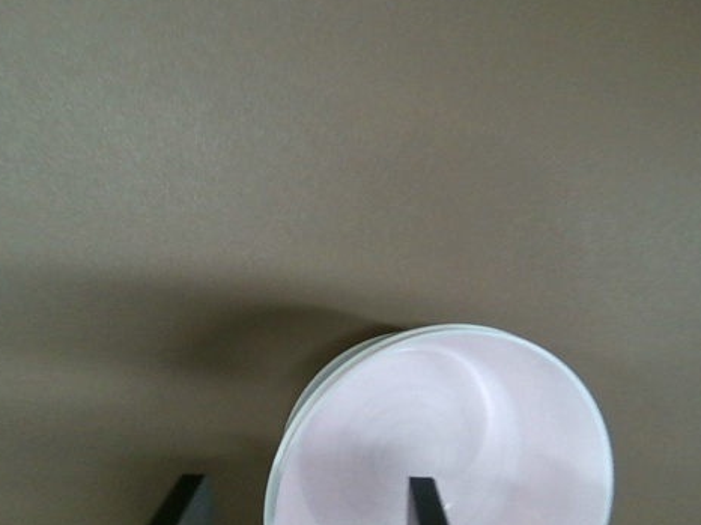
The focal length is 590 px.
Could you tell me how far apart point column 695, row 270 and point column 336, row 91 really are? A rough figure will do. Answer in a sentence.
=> Point column 695, row 270 and point column 336, row 91 are 18 centimetres apart.
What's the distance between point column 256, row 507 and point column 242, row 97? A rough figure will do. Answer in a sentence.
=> As the crow flies, point column 256, row 507 to point column 242, row 97 is 15 centimetres.
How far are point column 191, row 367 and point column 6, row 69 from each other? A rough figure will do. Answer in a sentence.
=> The segment joining point column 191, row 367 and point column 6, row 69 has a length of 11 centimetres.
